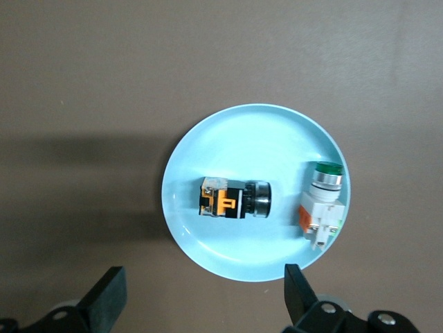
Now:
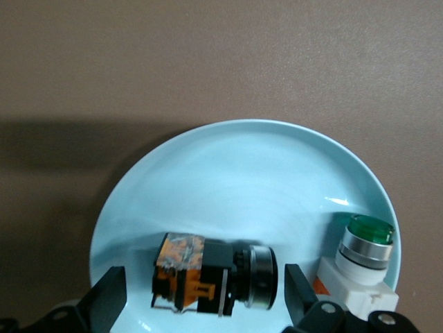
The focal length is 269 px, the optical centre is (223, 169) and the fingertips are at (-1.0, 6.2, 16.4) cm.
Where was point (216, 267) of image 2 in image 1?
[235, 188]
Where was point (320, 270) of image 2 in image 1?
[301, 200]
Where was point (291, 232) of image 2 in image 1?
[281, 175]
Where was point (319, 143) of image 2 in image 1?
[295, 117]
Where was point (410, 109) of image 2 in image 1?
[353, 94]
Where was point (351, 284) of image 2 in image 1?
[317, 201]
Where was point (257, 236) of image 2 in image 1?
[260, 178]
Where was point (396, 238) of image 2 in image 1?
[345, 173]
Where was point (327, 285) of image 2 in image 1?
[305, 206]
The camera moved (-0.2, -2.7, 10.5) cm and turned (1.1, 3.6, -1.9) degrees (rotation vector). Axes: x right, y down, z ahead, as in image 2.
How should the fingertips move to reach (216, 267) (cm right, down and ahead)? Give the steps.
Same point in image 1: (235, 188)
Lens distortion: small
Corrected for the turn = (235, 188) rotated by (-1.1, -3.6, 1.9) degrees = (217, 193)
Disparity in y = 193 - 267 = -74 px
Pixels from centre = 193 - 169 = 24 px
Depth = (focal length × move down - pixels from centre × move ahead) / disparity = (269 × (-2.7) - 24 × 10.5) / (-74) = (-726.3 - 252) / (-74) = -978.3 / (-74) = 13.2 cm
Right of the camera = (x - centre x) × depth / focal length = (216 - 223) × 13.2 / 269 = -0.3 cm
Down from the camera = (y - centre y) × depth / focal length = (267 - 169) × 13.2 / 269 = 4.8 cm
From the fingertips = (right, down, depth) - fingertips = (-0.3, 4.8, 13.2) - (-1.0, 6.2, 16.4) = (0.7, -1.4, -3.2) cm
Is that point where the fingertips would close? maybe
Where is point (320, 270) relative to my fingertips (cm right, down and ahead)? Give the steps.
Same point in image 1: (301, 200)
Lens distortion: small
Corrected for the turn = (301, 200) rotated by (-1.1, -3.6, 1.9) degrees = (282, 207)
Disparity in y = 207 - 270 = -63 px
Pixels from centre = 207 - 169 = 38 px
Depth = (focal length × move down - pixels from centre × move ahead) / disparity = (269 × (-2.7) - 38 × 10.5) / (-63) = (-726.3 - 399) / (-63) = -1125.3 / (-63) = 17.9 cm
Right of the camera = (x - centre x) × depth / focal length = (320 - 223) × 17.9 / 269 = 6.5 cm
Down from the camera = (y - centre y) × depth / focal length = (270 - 169) × 17.9 / 269 = 6.7 cm
From the fingertips = (right, down, depth) - fingertips = (6.5, 6.7, 17.9) - (-1.0, 6.2, 16.4) = (7.5, 0.5, 1.5) cm
Is that point where the fingertips would close? no
